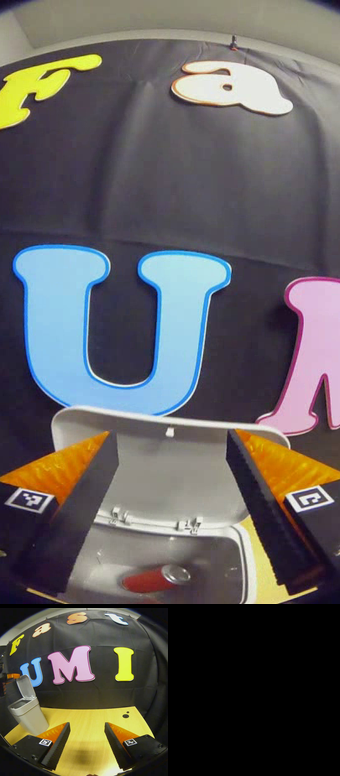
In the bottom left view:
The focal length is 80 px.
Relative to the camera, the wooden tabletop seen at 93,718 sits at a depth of 58.4 centimeters.
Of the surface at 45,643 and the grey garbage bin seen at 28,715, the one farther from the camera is the surface at 45,643.
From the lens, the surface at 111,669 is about 52.0 centimeters away.
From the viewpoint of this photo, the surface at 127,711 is 58.5 centimeters away.
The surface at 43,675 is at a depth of 61.0 centimeters.
